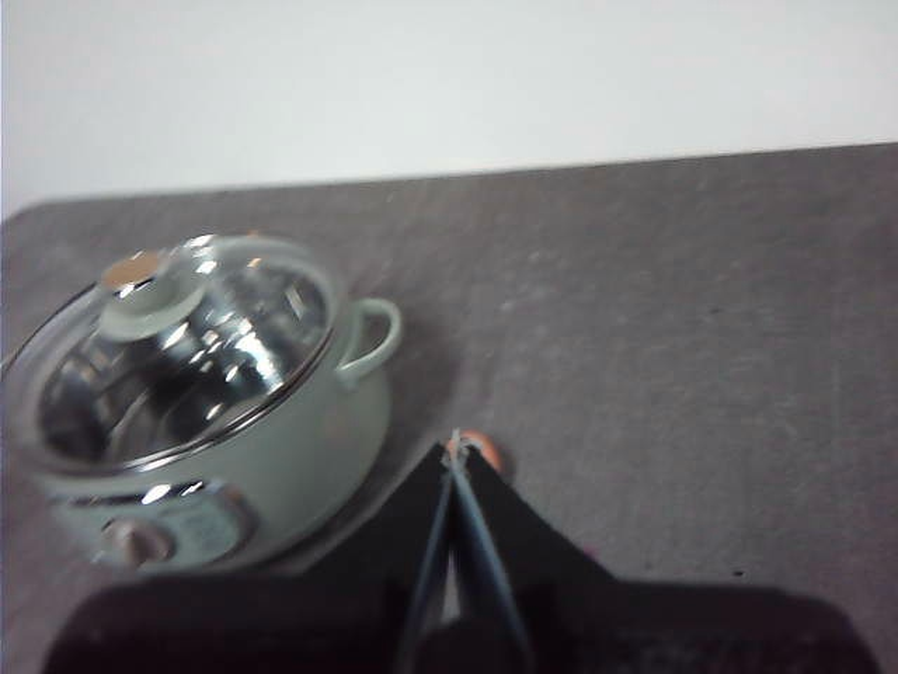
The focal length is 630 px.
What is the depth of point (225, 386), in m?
0.526
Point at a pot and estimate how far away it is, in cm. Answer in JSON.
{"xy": [201, 403], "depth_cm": 51.9}
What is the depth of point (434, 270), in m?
0.663
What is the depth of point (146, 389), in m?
0.485
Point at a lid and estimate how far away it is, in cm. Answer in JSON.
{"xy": [191, 336], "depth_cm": 49.7}
